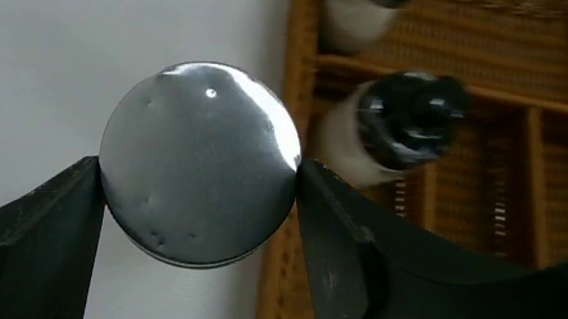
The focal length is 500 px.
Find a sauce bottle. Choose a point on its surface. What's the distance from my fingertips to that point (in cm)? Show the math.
Where the fingertips would meet: pixel (200, 170), depth ~ 14.9 cm
Sauce bottle: pixel (395, 126), depth ~ 28.3 cm
Ahead = object depth - fingertip depth = 28.3 - 14.9 = 13.4 cm
Right of the fingertips ~ 10.7 cm
Down from the fingertips ~ -1.0 cm
Total distance = sqrt(ahead**2 + right**2 + down**2) = sqrt(13.4**2 + 10.7**2 + (-1.0)**2) = 17.2 cm
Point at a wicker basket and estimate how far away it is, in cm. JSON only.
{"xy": [535, 185], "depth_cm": 35.8}
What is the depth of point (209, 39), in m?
0.415
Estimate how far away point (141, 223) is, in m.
0.132
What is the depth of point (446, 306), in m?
0.052
